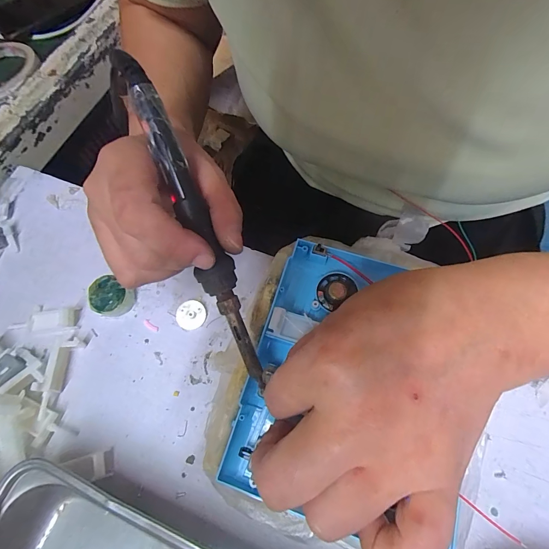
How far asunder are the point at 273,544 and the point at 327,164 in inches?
10.52

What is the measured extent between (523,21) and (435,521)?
0.203 metres

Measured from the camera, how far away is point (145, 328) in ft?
0.867

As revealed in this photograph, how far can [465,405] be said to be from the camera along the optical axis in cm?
12.3

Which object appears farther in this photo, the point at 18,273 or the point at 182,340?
the point at 18,273

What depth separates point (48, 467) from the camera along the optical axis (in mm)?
192

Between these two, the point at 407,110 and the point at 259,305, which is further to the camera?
the point at 259,305

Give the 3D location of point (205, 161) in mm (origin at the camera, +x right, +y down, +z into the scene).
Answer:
(-41, -67, 191)

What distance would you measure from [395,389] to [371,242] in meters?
0.153

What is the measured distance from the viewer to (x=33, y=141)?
358 mm

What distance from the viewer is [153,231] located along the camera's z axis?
148mm

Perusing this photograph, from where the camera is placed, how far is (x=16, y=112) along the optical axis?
348 millimetres

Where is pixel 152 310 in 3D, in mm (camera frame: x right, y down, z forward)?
(-102, 30, 270)

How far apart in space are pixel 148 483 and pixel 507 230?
406 millimetres

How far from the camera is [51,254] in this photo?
296 mm

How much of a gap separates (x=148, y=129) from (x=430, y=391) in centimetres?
17.8

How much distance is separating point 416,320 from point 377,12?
0.156 meters

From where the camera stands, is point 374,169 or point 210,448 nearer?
point 210,448

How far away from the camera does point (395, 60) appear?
0.172 meters

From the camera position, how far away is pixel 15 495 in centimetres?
19.2

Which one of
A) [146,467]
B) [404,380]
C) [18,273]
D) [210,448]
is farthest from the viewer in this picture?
[18,273]

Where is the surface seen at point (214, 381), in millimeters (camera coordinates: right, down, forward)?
(-45, 82, 246)

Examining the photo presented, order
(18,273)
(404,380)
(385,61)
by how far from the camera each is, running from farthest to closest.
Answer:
(18,273) > (385,61) > (404,380)
